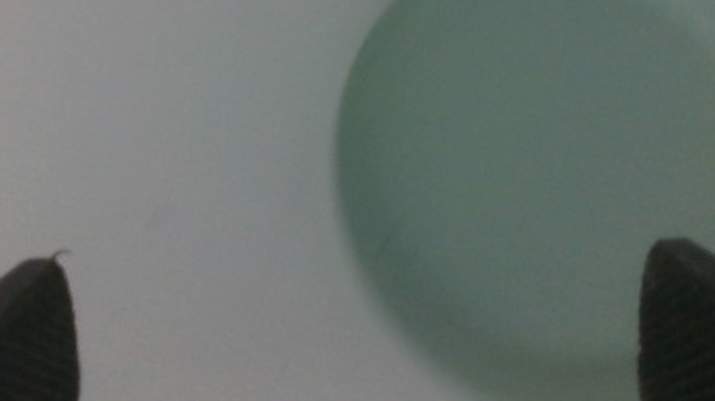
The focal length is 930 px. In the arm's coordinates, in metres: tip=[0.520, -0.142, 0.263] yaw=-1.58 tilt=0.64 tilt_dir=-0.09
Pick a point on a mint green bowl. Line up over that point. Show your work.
Mint green bowl: at (568, 117)
Spot straight below the gripper: (322, 315)
Error right in the picture ≈ 0.104 m
Error up in the picture ≈ 0.074 m
Picture right, in the arm's axes = (cos(yaw), sin(yaw)) = (cos(-1.58), sin(-1.58)) = (-0.009, -1.000)
Picture up, in the arm's axes = (-sin(yaw), cos(yaw)) = (1.000, -0.009)
Move = error right × picture right + error up × picture up = 0.104 × (-0.009, -1.000) + 0.074 × (1.000, -0.009) = (0.073, -0.105) m
New position = tip + move = (0.520, -0.142) + (0.073, -0.105) = (0.593, -0.247) m
Length of the move = √(0.073² + (-0.105)²) = 0.128 m
Already lined up (within 0.02 m)? 0.128 ≥ 0.02, so no
